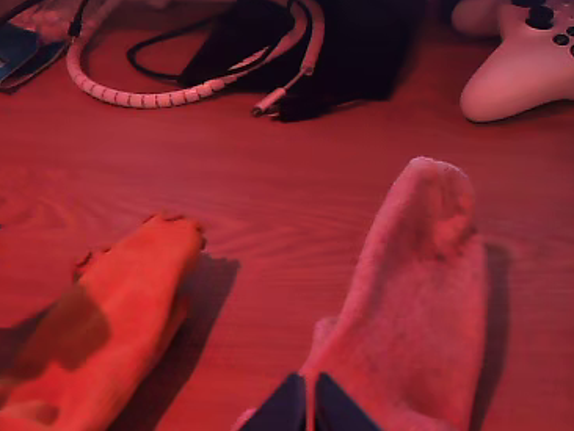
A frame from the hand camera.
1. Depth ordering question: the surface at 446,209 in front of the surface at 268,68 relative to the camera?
Yes
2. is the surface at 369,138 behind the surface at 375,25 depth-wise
No
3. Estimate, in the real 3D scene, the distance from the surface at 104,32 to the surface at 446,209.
About 46.3cm
